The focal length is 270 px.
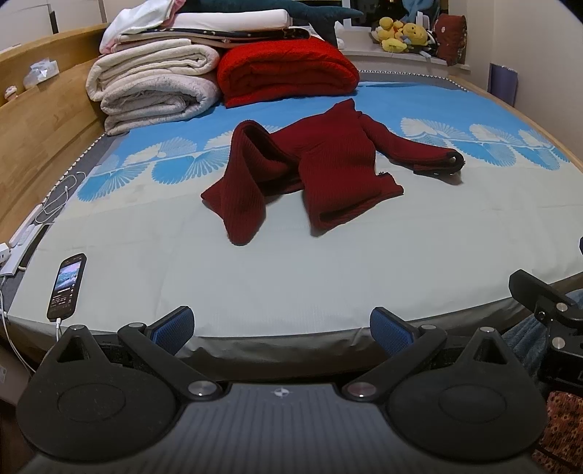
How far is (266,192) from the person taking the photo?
21.58 inches

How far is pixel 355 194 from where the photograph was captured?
484mm

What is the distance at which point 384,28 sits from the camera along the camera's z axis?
124.9 centimetres

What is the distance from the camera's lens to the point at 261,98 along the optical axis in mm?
1004

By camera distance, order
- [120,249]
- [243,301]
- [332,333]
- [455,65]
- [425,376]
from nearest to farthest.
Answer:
[425,376]
[332,333]
[243,301]
[120,249]
[455,65]

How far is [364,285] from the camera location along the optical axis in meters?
0.384

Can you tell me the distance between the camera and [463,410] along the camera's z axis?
44 mm

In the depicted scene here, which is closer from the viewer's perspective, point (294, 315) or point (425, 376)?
point (425, 376)

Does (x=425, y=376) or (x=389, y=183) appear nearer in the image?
(x=425, y=376)

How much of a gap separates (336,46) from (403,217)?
102.7cm

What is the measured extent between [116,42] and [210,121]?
65.0cm

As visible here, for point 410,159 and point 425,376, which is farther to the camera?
point 410,159

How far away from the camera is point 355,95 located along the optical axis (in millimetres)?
1014

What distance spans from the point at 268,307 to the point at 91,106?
126.8 centimetres

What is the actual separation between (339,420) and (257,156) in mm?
473

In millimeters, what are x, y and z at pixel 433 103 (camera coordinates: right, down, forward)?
(643, -599, 927)

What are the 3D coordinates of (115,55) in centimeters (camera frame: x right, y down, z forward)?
(-73.8, -82.2, 79.7)

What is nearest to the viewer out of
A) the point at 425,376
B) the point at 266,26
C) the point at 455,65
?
the point at 425,376

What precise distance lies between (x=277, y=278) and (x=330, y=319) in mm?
103

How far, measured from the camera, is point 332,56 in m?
0.883

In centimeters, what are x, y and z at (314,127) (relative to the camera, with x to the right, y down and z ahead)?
(7.9, -30.2, 66.2)

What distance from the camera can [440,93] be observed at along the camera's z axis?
103.0cm

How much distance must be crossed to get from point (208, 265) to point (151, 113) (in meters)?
0.913
